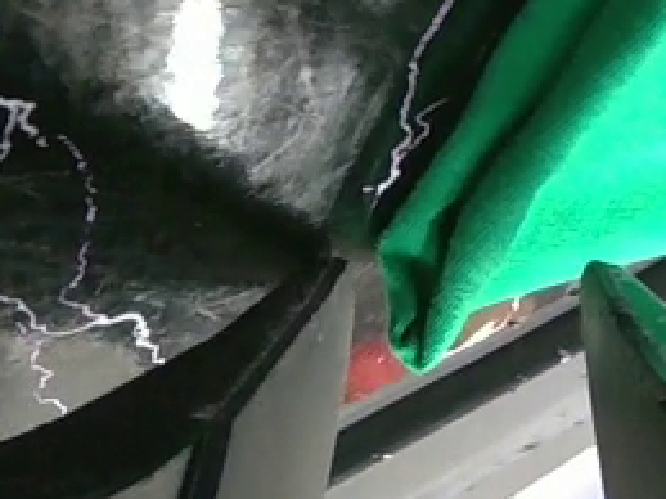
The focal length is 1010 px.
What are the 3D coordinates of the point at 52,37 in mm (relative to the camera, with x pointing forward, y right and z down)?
(87, -23, -18)

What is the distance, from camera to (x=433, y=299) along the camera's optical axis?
0.15 metres

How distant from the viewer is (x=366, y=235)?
150 mm

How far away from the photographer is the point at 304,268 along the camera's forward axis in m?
0.14

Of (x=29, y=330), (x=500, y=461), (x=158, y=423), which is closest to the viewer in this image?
(x=158, y=423)

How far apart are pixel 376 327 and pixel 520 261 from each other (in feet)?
0.11

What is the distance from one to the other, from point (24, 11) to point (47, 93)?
0.01 meters

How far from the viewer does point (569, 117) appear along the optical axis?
124 mm

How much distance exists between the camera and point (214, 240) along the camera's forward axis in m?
0.13

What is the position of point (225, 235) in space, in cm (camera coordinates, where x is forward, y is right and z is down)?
(12.9, -1.3, -0.2)

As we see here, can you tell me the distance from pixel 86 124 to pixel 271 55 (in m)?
0.02

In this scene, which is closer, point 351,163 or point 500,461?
point 351,163

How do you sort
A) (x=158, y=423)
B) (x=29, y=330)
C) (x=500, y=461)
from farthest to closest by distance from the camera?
(x=500, y=461)
(x=29, y=330)
(x=158, y=423)

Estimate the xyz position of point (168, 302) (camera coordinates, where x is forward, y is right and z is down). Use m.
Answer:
(0.134, -0.021, 0.006)

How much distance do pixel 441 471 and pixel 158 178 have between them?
0.20 metres

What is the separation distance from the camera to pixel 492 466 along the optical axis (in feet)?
1.06

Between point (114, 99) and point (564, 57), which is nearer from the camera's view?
point (114, 99)

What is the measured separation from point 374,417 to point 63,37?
0.17 m

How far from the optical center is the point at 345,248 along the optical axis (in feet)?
0.49

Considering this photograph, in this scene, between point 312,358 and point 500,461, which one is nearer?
point 312,358

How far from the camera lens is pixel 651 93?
0.465 feet

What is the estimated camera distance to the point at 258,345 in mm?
109
